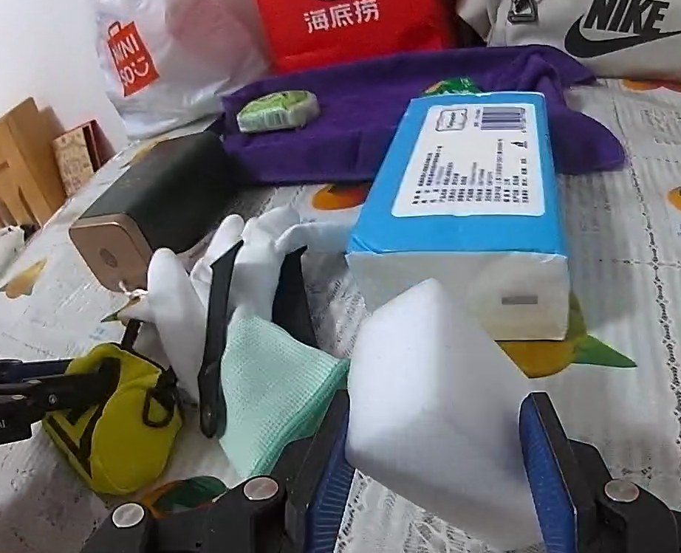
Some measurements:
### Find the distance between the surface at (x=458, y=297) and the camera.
7.1 in

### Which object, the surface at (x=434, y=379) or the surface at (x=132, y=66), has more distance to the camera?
The surface at (x=132, y=66)

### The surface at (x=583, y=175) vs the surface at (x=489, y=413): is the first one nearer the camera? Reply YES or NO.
NO

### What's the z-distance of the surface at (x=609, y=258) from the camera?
8.3 in

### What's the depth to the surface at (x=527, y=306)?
6.8 in

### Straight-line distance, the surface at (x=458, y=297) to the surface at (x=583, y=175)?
6.5 in

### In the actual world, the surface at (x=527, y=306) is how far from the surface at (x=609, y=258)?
3.1 in

